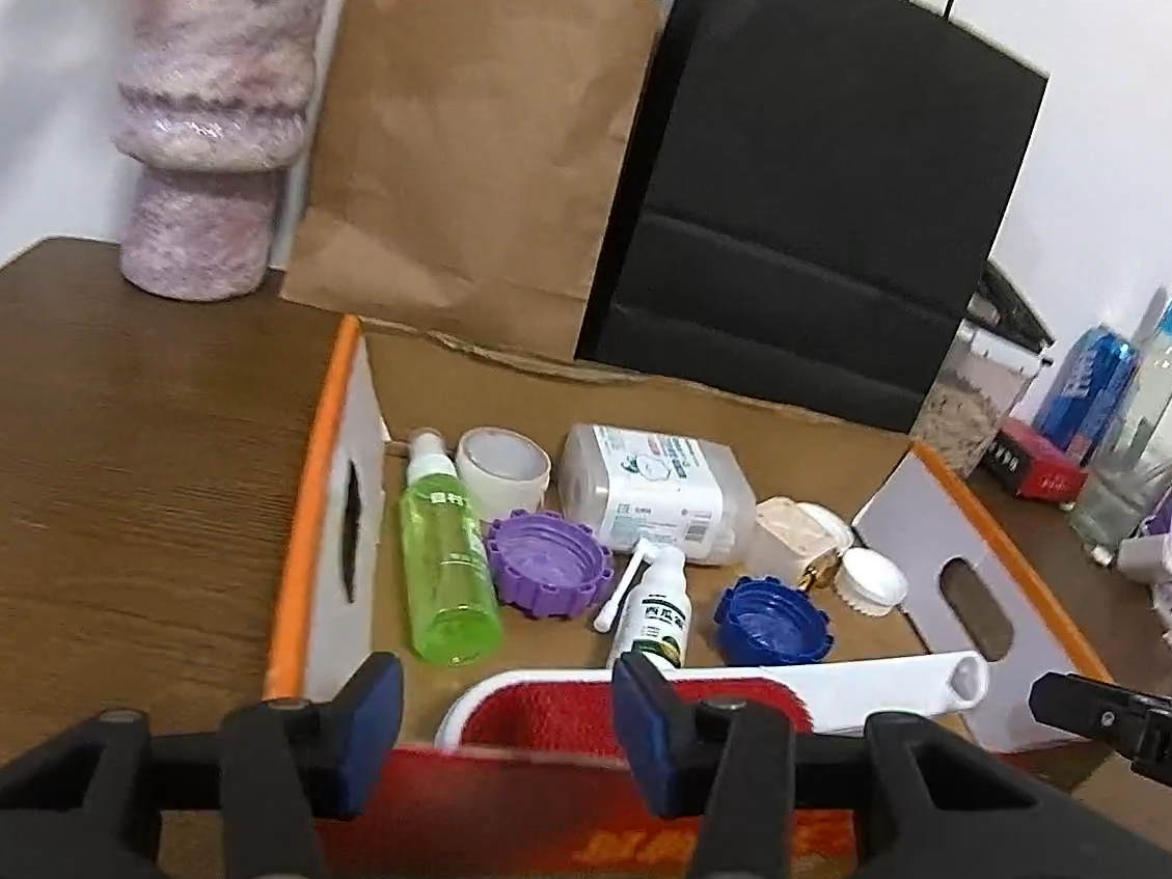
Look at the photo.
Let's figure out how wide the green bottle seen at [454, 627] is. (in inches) approx. 1.2 inches
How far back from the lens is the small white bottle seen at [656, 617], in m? approx. 0.295 metres
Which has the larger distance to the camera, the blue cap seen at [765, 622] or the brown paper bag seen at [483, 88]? the brown paper bag
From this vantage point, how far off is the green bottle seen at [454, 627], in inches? approx. 10.6 inches
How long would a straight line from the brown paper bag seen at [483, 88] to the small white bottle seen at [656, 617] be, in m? approx. 0.351 metres
